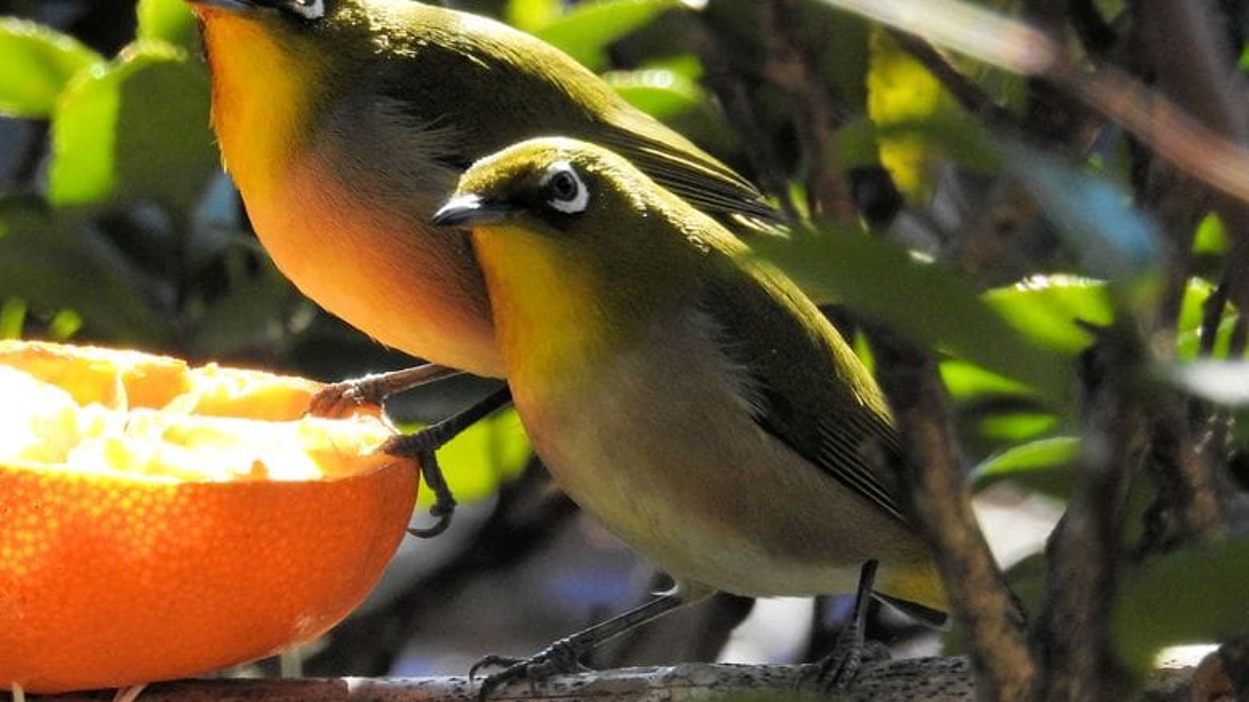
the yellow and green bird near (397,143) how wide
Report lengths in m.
0.043 meters.
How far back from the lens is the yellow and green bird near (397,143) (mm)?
450 millimeters.
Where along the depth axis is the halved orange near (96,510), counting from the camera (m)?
0.373 meters.
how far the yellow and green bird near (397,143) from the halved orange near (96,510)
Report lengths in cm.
9.7 centimeters.
